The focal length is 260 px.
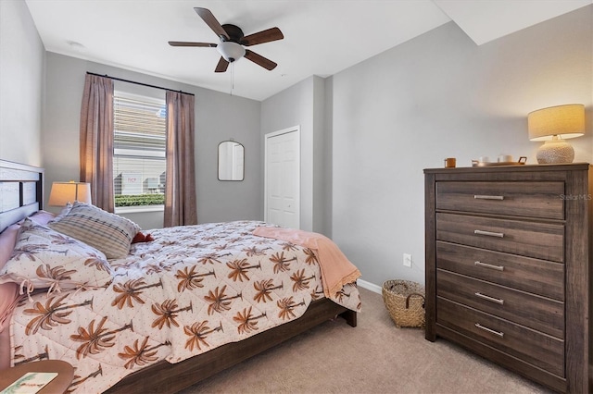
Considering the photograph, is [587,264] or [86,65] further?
[86,65]

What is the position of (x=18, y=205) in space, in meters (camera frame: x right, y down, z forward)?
(-1.91, 0.06, 1.78)

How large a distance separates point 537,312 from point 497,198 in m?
0.67

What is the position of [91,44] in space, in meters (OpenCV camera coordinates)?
(-2.23, -1.65, 2.81)

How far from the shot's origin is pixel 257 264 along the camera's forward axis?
1718 mm

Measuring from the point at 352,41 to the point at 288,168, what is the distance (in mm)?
1925

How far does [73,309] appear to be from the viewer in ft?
3.69

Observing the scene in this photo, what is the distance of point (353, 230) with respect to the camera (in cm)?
328

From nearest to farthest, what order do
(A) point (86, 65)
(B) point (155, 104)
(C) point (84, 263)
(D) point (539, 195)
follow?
(C) point (84, 263) < (D) point (539, 195) < (A) point (86, 65) < (B) point (155, 104)

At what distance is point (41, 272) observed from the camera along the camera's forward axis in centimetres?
108

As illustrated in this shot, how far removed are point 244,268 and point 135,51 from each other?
2893 millimetres

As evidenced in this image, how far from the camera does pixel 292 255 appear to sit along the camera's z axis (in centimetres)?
190

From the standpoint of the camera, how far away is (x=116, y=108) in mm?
3420

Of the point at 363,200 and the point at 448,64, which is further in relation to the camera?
the point at 363,200

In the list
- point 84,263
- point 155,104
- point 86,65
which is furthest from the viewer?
point 155,104

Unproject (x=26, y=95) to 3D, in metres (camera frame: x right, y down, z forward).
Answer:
(-2.27, -0.85, 2.18)

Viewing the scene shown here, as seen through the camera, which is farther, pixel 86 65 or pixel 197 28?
pixel 86 65

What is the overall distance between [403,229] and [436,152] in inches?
33.1

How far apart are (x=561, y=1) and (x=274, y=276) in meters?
2.58

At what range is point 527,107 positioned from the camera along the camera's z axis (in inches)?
76.2

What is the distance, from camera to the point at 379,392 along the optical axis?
150 centimetres

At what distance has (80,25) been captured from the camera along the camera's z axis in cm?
249

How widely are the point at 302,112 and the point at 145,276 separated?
3028 mm
